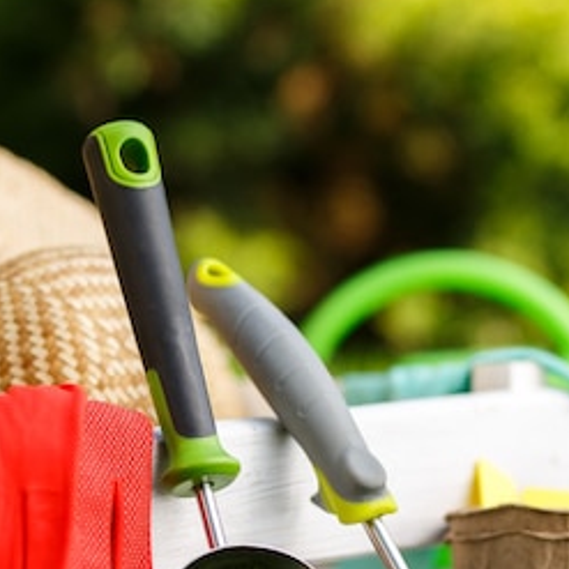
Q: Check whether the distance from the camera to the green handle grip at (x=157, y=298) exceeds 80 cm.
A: Yes.
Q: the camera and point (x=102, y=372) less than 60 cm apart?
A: No.
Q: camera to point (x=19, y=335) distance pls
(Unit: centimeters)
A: About 118.5 cm from the camera.
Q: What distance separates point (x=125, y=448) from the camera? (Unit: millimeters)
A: Approximately 1071 mm.
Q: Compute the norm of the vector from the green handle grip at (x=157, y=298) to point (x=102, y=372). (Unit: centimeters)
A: 10.3 cm
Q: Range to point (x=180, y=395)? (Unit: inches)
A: It's about 42.9 in away.
